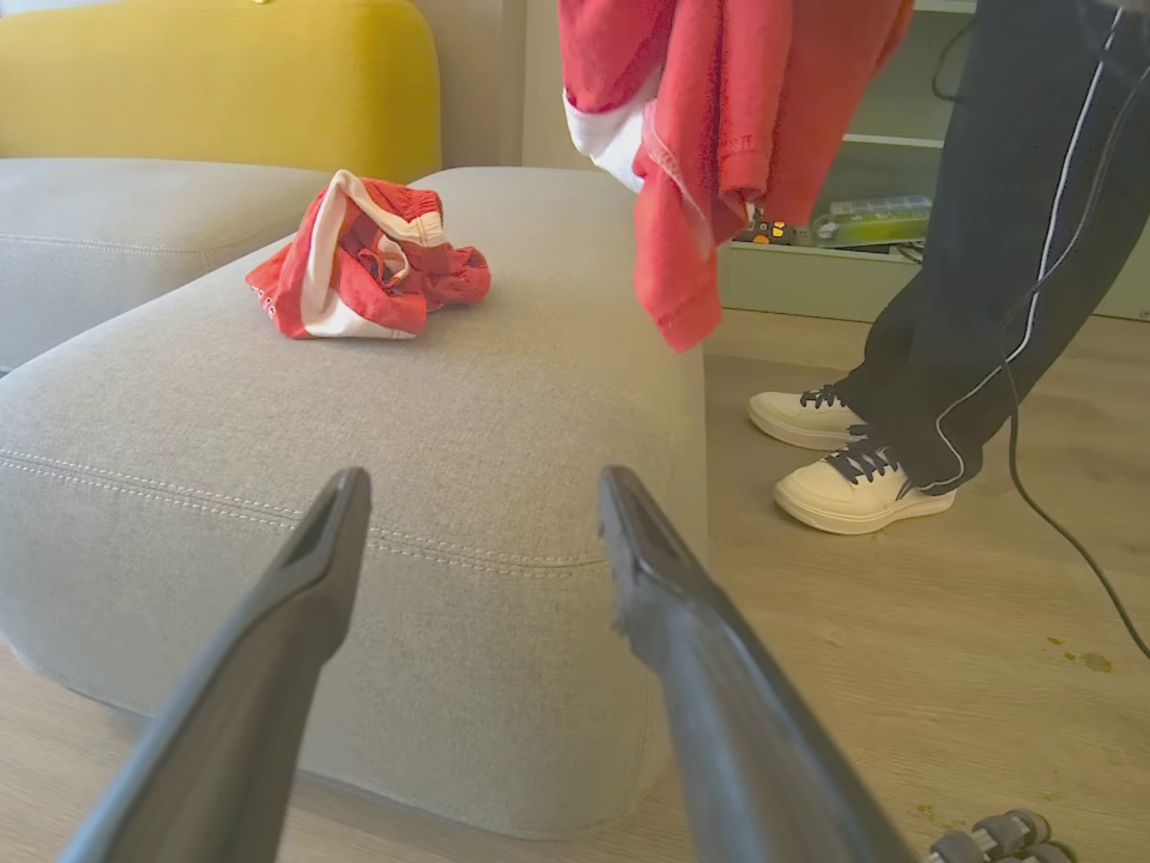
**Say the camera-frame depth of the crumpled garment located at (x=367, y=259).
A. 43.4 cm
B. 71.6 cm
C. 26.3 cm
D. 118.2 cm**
A. 43.4 cm

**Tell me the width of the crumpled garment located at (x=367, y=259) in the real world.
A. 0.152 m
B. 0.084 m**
A. 0.152 m

